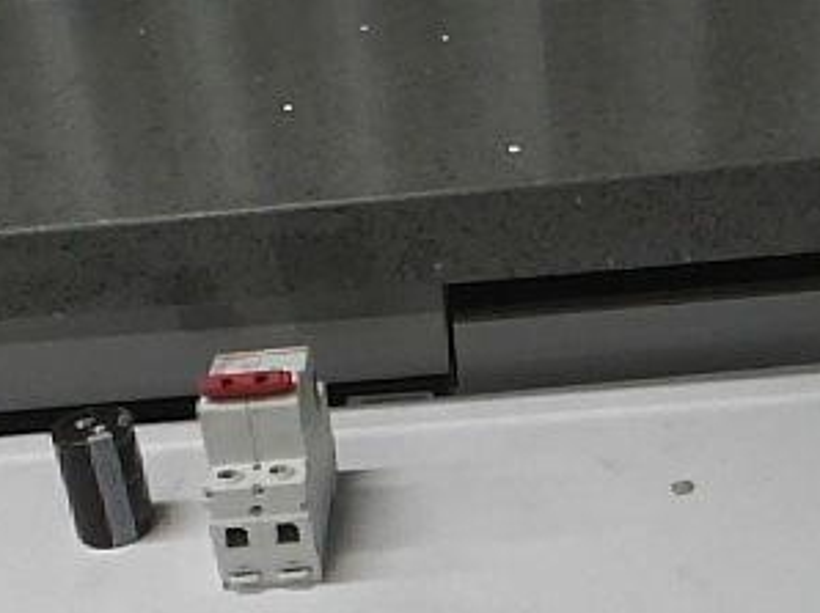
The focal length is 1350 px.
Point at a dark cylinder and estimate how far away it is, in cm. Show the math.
Position in the image: (94, 438)
Endpoints: (88, 409), (119, 546)
Span in the image = sqrt((119 - 88)^2 + (546 - 409)^2) = 140 px
Real span: about 5.2 cm
Depth = focal length * real span / span in the image = 1350 * 5.2 / 140 = 50.1 cm
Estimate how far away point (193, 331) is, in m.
0.583
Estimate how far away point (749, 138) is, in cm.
54.2
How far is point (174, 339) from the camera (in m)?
0.586
